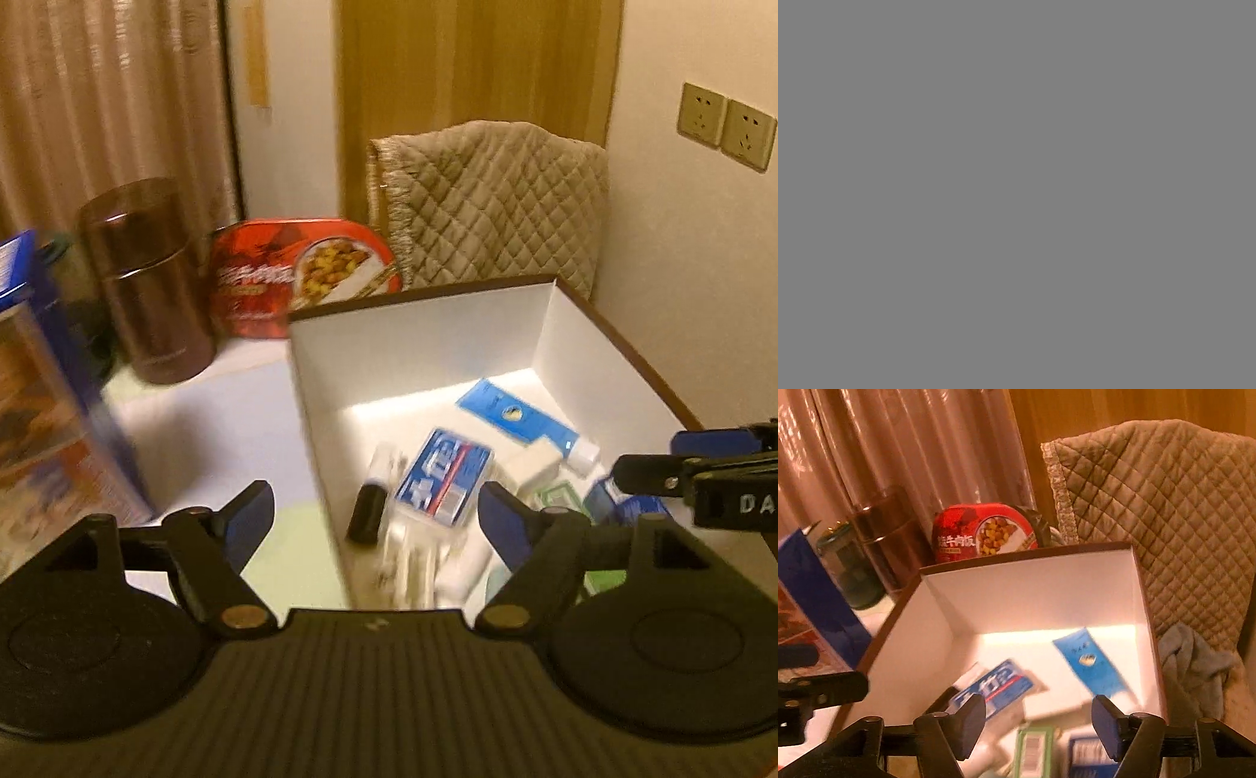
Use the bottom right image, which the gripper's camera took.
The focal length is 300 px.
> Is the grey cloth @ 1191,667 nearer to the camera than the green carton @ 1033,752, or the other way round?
the green carton
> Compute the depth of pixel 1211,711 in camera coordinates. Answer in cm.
The camera is 45.7 centimeters from pixel 1211,711.
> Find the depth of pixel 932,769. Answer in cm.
Looks like 6.0 centimeters.
